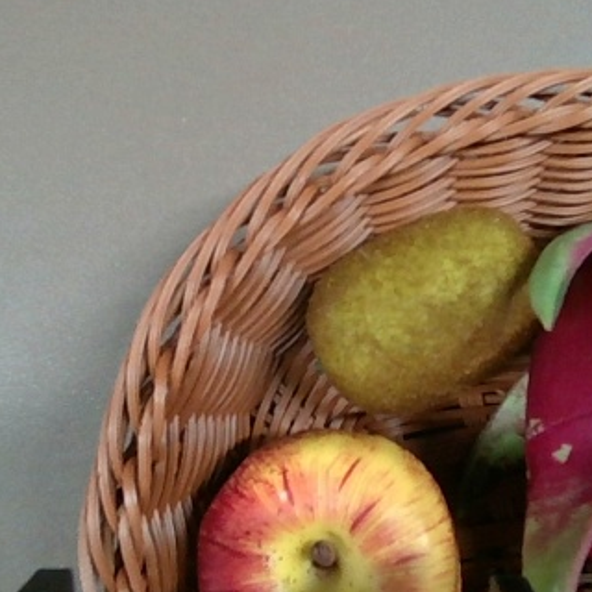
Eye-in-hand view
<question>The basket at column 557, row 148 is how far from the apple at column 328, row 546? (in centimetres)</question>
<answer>12.1cm</answer>
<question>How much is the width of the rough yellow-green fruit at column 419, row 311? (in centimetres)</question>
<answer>6.3cm</answer>
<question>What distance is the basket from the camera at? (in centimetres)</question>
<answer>19.4cm</answer>
